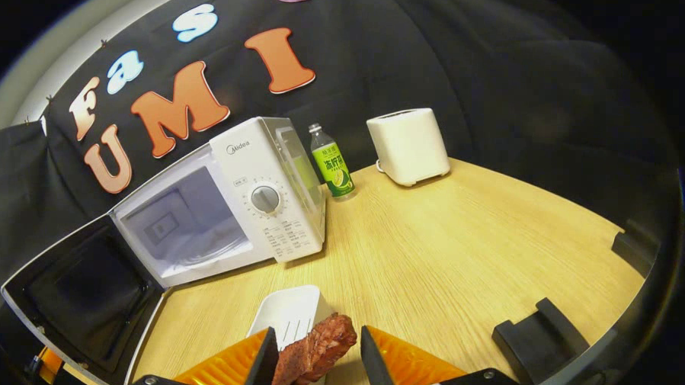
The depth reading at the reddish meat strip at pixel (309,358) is 11.3 centimeters.
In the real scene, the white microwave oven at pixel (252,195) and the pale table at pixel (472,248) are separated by 30.0 centimeters, point to point.
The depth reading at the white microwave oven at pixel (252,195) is 32.1 centimeters.
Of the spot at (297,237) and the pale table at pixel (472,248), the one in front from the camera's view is the pale table at pixel (472,248).
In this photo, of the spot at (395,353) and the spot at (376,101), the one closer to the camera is the spot at (395,353).
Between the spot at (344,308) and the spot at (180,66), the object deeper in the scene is the spot at (180,66).
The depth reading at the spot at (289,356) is 12.3 centimeters.
